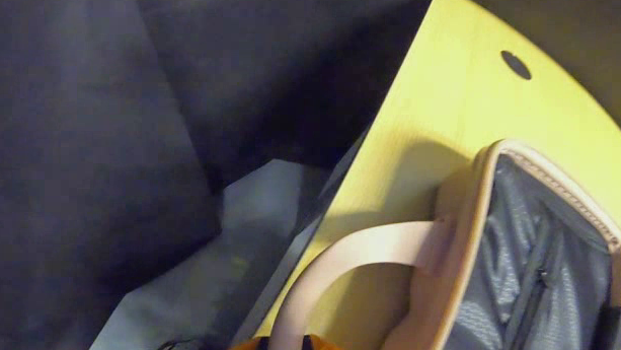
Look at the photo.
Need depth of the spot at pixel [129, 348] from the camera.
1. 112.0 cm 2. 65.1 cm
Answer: 2
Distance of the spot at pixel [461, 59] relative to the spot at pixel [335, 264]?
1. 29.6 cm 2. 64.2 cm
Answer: 1
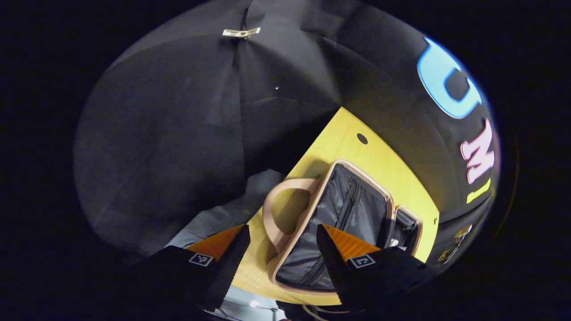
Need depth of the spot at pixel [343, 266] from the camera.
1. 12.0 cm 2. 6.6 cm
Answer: 2
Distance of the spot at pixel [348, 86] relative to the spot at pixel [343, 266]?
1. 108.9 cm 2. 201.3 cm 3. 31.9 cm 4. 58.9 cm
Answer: 4
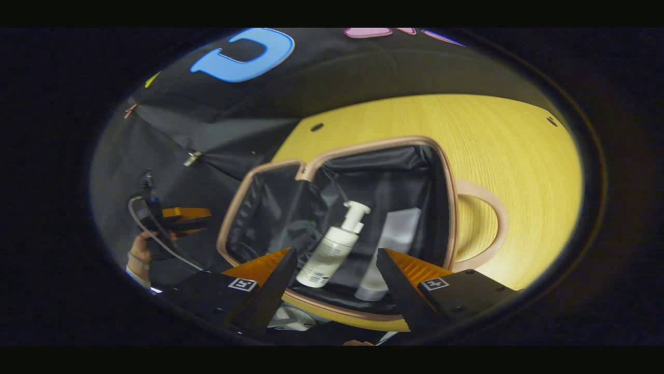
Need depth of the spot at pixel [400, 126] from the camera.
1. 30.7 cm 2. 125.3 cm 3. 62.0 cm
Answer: 1
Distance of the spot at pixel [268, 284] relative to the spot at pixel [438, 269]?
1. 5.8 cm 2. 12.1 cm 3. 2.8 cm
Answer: 2
